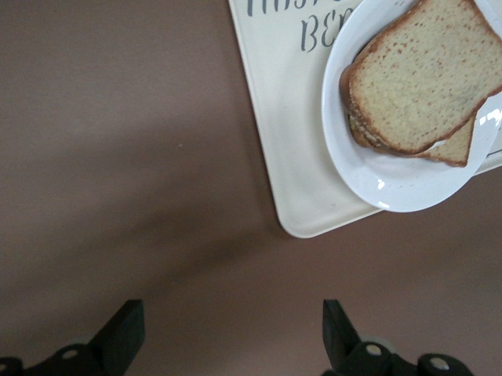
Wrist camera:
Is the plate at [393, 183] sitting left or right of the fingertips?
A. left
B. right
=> B
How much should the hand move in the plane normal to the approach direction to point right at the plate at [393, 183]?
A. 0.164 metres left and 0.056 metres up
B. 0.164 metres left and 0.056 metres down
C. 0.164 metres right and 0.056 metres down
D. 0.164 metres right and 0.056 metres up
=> D
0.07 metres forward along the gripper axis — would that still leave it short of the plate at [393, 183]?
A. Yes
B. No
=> A
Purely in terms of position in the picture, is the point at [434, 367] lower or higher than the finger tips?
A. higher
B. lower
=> B
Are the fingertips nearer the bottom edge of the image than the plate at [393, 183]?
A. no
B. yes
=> B
